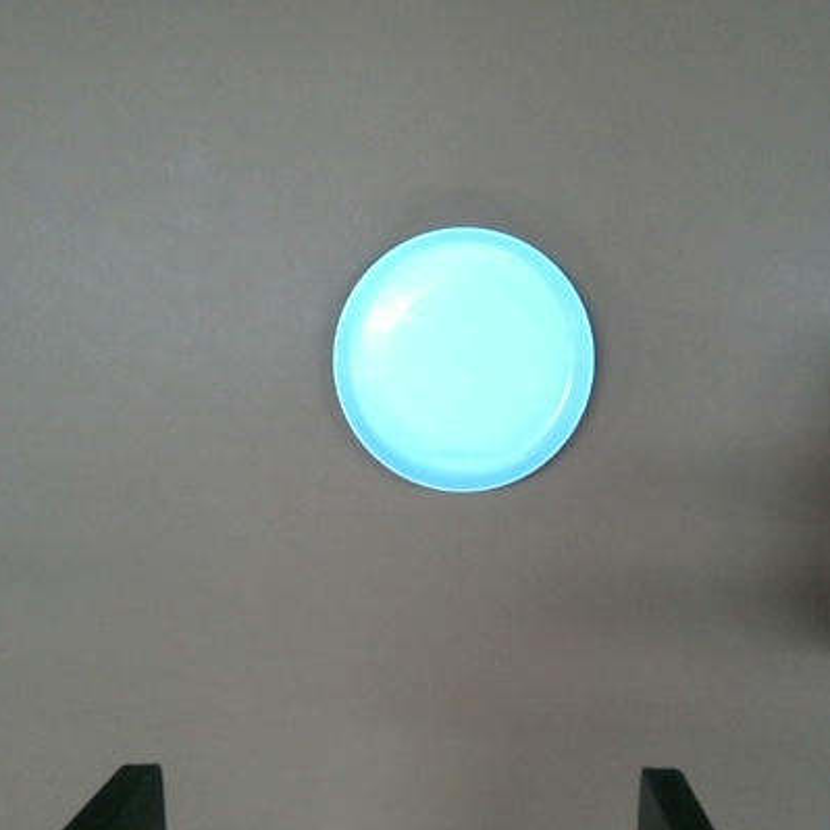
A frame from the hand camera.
> Find the true width of the blue plate.
186 mm
> How far does the camera sit from the blue plate?
580 mm
